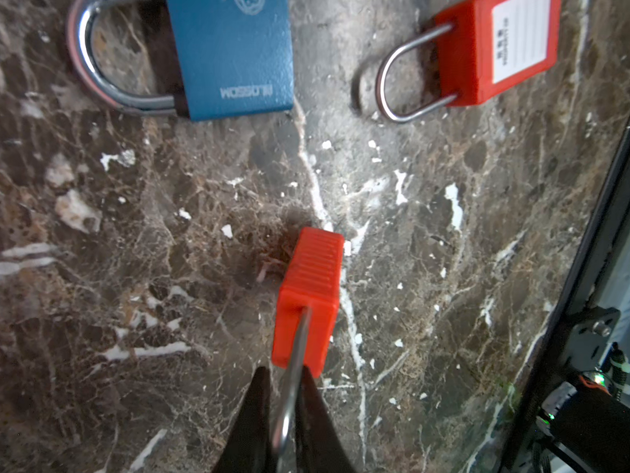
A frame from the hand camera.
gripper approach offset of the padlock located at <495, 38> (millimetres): 68
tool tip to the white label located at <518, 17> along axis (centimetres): 7.2
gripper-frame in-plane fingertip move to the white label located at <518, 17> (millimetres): 101 right, then 112 up
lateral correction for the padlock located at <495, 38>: right
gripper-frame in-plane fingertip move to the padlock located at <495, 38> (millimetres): 91 right, then 104 up
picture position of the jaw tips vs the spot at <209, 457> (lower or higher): higher
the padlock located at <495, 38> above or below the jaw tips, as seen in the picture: above
